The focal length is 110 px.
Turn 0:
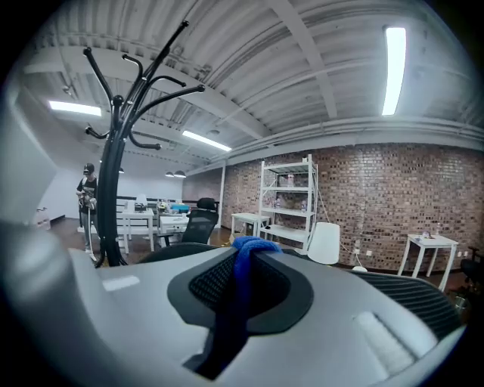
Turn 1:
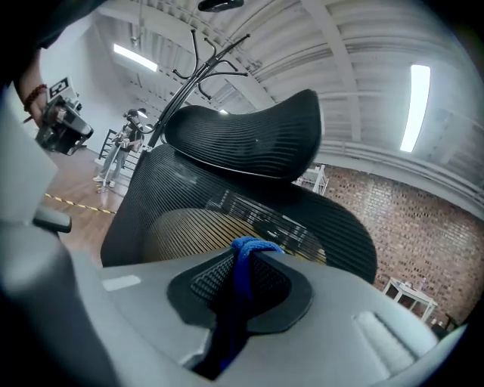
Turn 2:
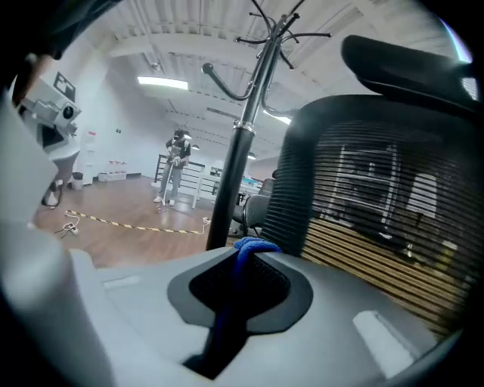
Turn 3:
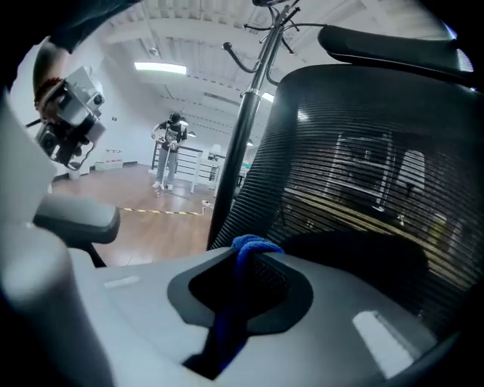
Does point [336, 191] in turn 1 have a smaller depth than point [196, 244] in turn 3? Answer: No
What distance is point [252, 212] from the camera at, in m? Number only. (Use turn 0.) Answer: 3.37
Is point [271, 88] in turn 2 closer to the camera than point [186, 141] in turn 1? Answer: No
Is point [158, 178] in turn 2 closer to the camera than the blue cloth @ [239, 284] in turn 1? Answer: No
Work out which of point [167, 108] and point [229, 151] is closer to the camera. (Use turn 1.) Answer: point [229, 151]
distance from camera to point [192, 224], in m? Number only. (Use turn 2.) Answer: 1.69
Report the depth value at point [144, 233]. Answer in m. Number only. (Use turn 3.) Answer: 0.85
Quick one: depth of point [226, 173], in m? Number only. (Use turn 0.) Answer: 4.32
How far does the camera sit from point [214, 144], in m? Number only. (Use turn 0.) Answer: 2.53
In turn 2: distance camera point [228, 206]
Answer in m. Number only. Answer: 0.25
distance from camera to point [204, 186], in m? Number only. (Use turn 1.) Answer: 0.18
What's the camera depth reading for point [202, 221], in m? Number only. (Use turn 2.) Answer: 1.93
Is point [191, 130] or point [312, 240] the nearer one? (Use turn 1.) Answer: point [312, 240]
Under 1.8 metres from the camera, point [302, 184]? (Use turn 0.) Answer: No
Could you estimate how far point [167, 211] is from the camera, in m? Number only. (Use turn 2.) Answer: 1.86
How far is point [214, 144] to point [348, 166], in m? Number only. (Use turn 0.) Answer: 2.88
